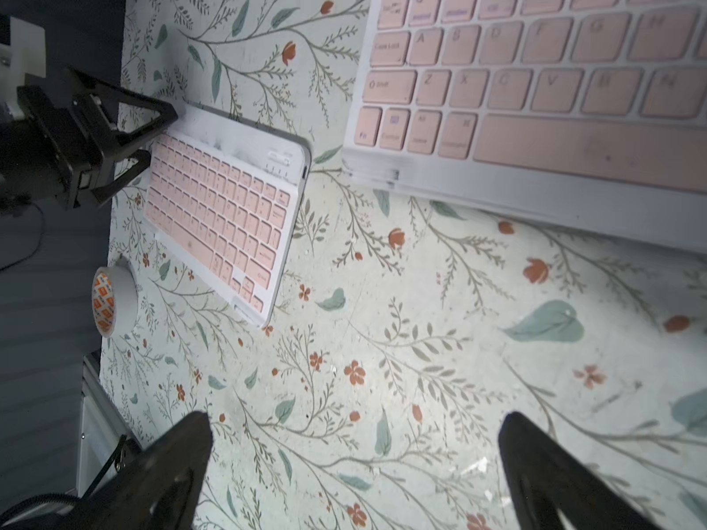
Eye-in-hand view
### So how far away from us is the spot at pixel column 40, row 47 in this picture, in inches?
10.3 inches

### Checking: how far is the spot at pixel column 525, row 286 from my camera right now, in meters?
0.148 meters

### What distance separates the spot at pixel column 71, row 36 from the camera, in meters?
0.406 meters

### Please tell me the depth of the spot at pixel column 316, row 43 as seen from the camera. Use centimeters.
21.5 centimeters

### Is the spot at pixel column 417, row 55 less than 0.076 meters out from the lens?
nope

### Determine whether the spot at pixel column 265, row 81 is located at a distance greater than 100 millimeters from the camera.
yep

